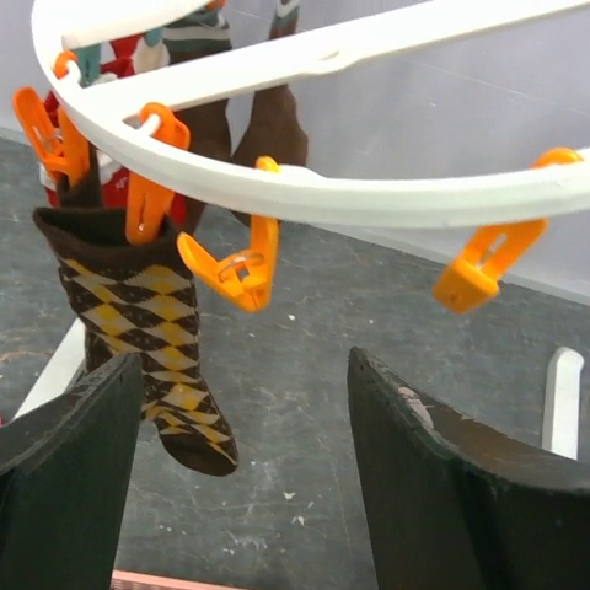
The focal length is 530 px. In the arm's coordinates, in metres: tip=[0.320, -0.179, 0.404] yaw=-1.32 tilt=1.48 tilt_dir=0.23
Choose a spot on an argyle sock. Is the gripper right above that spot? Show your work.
Argyle sock: pixel (128, 282)
Going straight down, the gripper lands at: (170, 563)
Offset right in the image ≈ -0.042 m
Offset up in the image ≈ 0.087 m
Image right, in the arm's axes = (cos(yaw), sin(yaw)) = (cos(-1.32), sin(-1.32)) = (0.248, -0.969)
Image up, in the arm's axes = (-sin(yaw), cos(yaw)) = (0.969, 0.248)
Move = offset right × image right + offset up × image up = -0.042 × (0.248, -0.969) + 0.087 × (0.969, 0.248) = (0.074, 0.062) m
New position = tip + move = (0.320, -0.179) + (0.074, 0.062) = (0.394, -0.117) m
Distance to move = √(0.074² + 0.062²) = 0.097 m
Lined up (within 0.02 m)? 0.097 ≥ 0.02, so no
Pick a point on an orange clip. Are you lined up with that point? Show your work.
Orange clip: pixel (240, 288)
Going straight down, the gripper lands at: (170, 563)
Offset right in the image ≈ 0.004 m
Offset up in the image ≈ 0.043 m
Image right, in the arm's axes = (cos(yaw), sin(yaw)) = (cos(-1.32), sin(-1.32)) = (0.248, -0.969)
Image up, in the arm's axes = (-sin(yaw), cos(yaw)) = (0.969, 0.248)
Move = offset right × image right + offset up × image up = 0.004 × (0.248, -0.969) + 0.043 × (0.969, 0.248) = (0.043, 0.007) m
New position = tip + move = (0.320, -0.179) + (0.043, 0.007) = (0.363, -0.172) m
Distance to move = √(0.043² + 0.007²) = 0.044 m
Lined up (within 0.02 m)? 0.044 ≥ 0.02, so no
